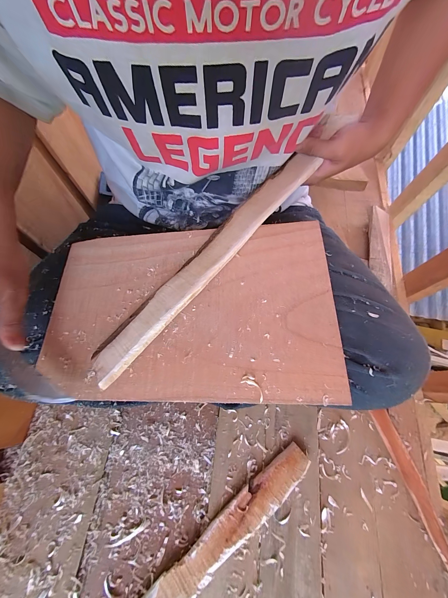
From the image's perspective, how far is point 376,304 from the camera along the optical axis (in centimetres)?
26.6

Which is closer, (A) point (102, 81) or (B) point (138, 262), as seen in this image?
(A) point (102, 81)

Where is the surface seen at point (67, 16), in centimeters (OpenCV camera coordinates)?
(-10.9, -19.7, 16.7)

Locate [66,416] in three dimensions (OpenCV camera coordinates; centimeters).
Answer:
(-28.3, 21.2, 43.3)

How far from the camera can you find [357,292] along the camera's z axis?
0.279 m

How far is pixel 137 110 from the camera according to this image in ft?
0.722

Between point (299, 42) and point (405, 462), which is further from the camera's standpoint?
point (405, 462)

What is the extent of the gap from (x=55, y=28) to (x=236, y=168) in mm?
186

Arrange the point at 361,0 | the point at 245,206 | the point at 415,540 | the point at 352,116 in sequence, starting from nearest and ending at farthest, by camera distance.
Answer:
the point at 361,0 → the point at 245,206 → the point at 352,116 → the point at 415,540

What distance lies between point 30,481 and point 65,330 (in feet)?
1.041

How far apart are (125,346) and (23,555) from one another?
413 mm

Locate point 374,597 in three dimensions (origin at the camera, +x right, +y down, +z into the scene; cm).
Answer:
(21.5, 42.4, 34.1)

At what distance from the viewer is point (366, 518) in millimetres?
374

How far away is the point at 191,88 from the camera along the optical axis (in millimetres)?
200

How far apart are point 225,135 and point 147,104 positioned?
0.245ft

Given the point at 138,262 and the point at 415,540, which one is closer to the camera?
the point at 138,262

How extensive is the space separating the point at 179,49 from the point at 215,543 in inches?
22.50

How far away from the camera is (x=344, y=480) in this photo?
1.297 ft

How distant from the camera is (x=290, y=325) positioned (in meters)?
0.250

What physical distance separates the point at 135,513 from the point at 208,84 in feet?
1.854

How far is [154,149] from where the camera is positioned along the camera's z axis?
262 millimetres

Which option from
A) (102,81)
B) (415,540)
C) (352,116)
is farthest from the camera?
(415,540)

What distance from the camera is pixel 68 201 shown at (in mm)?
488
